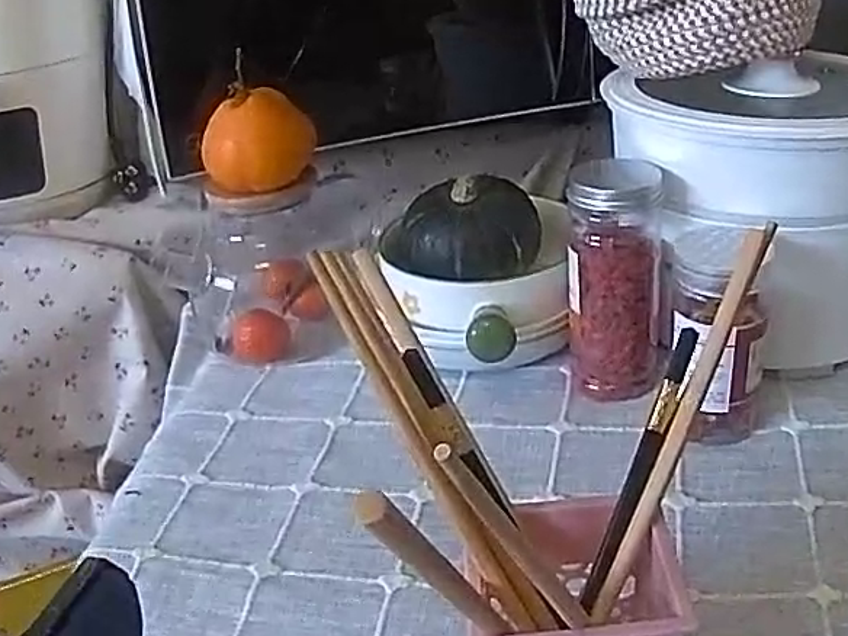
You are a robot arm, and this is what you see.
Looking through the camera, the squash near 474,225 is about 61.3 centimetres away.
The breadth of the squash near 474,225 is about 10.8 centimetres.
